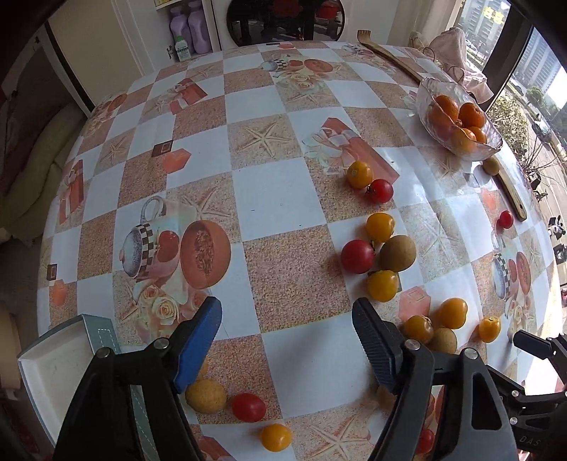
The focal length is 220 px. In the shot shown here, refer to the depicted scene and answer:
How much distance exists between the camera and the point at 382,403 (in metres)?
0.10

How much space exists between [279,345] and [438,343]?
0.11 metres

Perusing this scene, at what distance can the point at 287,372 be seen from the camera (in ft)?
0.42

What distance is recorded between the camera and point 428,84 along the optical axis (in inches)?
7.04

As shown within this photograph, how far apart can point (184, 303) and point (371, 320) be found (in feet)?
0.41

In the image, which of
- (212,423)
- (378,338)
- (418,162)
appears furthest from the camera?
(418,162)

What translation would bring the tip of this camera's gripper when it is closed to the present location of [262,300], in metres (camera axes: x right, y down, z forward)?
(-0.016, 0.005, 0.012)

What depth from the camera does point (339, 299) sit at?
0.467 feet

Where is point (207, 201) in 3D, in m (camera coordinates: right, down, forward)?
(-0.064, -0.033, 0.168)

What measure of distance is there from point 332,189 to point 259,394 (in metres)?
0.16

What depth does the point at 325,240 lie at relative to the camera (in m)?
0.16

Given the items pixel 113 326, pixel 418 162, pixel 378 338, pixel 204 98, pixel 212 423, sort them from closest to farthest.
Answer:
pixel 378 338
pixel 212 423
pixel 113 326
pixel 418 162
pixel 204 98

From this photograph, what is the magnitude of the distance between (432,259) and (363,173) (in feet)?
0.30

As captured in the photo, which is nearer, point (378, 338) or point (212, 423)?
point (378, 338)

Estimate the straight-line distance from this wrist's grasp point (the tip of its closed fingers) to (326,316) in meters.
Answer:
0.03

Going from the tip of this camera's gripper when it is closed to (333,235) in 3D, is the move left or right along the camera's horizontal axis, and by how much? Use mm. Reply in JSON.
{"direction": "right", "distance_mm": 35}

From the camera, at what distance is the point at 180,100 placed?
224 millimetres

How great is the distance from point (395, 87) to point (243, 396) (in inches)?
15.43

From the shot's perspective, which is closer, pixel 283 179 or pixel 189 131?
pixel 283 179

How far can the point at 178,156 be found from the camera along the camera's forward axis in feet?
0.61

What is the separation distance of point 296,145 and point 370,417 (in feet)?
0.77

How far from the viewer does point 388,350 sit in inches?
2.71

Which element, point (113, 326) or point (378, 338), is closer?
point (378, 338)

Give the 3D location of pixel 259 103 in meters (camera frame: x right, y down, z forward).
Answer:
(-0.029, -0.156, 0.209)

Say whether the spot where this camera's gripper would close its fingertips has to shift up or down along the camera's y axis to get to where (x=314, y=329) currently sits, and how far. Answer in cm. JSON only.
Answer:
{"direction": "down", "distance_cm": 2.3}

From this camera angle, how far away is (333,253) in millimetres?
153

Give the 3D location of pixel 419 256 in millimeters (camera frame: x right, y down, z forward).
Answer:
(106, 12, 150)
